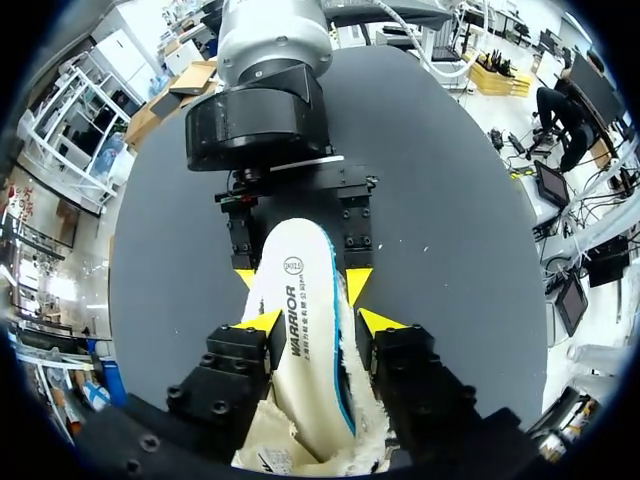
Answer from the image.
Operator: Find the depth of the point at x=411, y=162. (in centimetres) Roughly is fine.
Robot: 21 cm
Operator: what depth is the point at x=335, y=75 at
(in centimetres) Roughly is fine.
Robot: 28 cm
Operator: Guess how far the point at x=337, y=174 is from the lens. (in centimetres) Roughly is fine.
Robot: 13 cm
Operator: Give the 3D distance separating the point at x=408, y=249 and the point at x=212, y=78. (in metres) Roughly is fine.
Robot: 1.32 m
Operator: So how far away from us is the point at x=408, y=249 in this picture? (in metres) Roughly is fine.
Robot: 0.18 m
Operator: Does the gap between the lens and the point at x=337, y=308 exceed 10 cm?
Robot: yes
